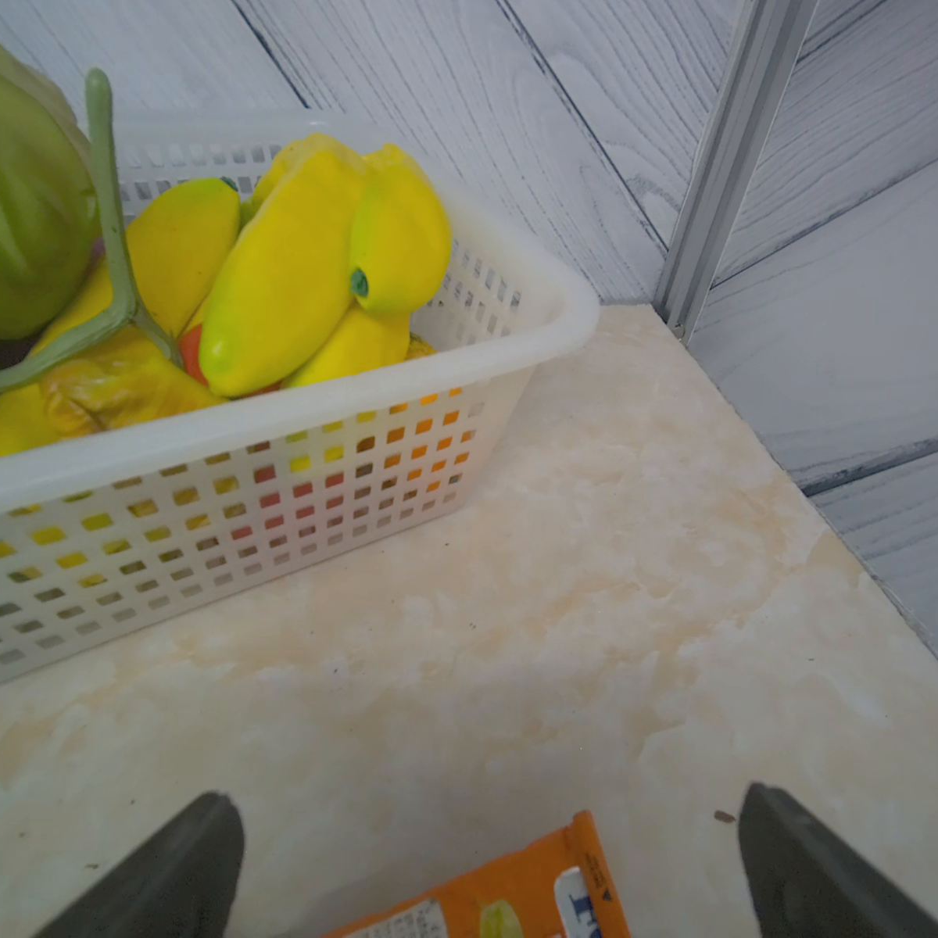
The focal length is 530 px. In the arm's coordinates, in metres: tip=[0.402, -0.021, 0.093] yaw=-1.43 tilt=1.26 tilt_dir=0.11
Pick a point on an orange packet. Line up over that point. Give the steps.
Orange packet: pixel (507, 894)
Going straight down, the gripper lands at: (473, 876)
Offset right in the picture ≈ 0.010 m
Offset up in the picture ≈ -0.003 m
Picture right, in the arm's axes = (cos(yaw), sin(yaw)) = (cos(-1.43), sin(-1.43)) = (0.140, -0.990)
Picture up, in the arm's axes = (-sin(yaw), cos(yaw)) = (0.990, 0.140)
Move = offset right · picture right + offset up · picture up = 0.010 · (0.140, -0.990) + (-0.003) · (0.990, 0.140) = (-0.002, -0.010) m
Target = tip + move = (0.402, -0.021) + (-0.002, -0.010) = (0.400, -0.031) m
Length of the move = √((-0.002)² + (-0.010)²) = 0.010 m
Lined up before moving (within 0.02 m)? 0.010 < 0.02, so yes
